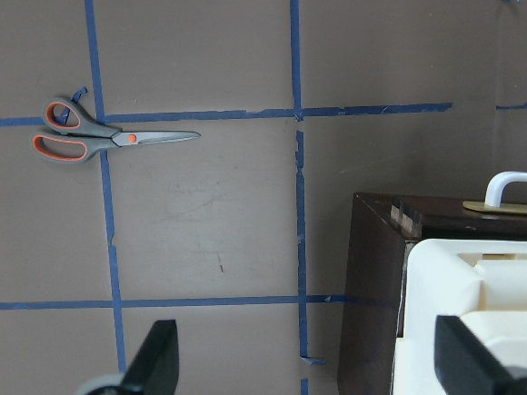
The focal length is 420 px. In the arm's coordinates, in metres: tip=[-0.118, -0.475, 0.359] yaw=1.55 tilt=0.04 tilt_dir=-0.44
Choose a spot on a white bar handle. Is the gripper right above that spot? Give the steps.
White bar handle: pixel (497, 185)
Where the gripper would land: (285, 183)
Offset right in the picture ≈ 0.177 m
Offset up in the picture ≈ 0.022 m
Picture right, in the arm's axes = (cos(yaw), sin(yaw)) = (cos(1.55), sin(1.55)) = (0.021, 1.000)
Picture up, in the arm's axes = (-sin(yaw), cos(yaw)) = (-1.000, 0.021)
Move = offset right × picture right + offset up × picture up = 0.177 × (0.021, 1.000) + 0.022 × (-1.000, 0.021) = (-0.018, 0.177) m
Target = tip + move = (-0.118, -0.475) + (-0.018, 0.177) = (-0.136, -0.298) m
Distance to move = √((-0.018)² + 0.177²) = 0.178 m
Lined up (within 0.02 m)? 0.178 ≥ 0.02, so no
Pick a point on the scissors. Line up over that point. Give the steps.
Scissors: pixel (73, 143)
Where the gripper would land: (285, 183)
Offset right in the picture ≈ -0.259 m
Offset up in the picture ≈ 0.053 m
Picture right, in the arm's axes = (cos(yaw), sin(yaw)) = (cos(1.55), sin(1.55)) = (0.021, 1.000)
Picture up, in the arm's axes = (-sin(yaw), cos(yaw)) = (-1.000, 0.021)
Move = offset right × picture right + offset up × picture up = -0.259 × (0.021, 1.000) + 0.053 × (-1.000, 0.021) = (-0.058, -0.258) m
Target = tip + move = (-0.118, -0.475) + (-0.058, -0.258) = (-0.176, -0.733) m
Distance to move = √((-0.058)² + (-0.258)²) = 0.264 m
Lined up already (within 0.02 m)? 0.264 ≥ 0.02, so no
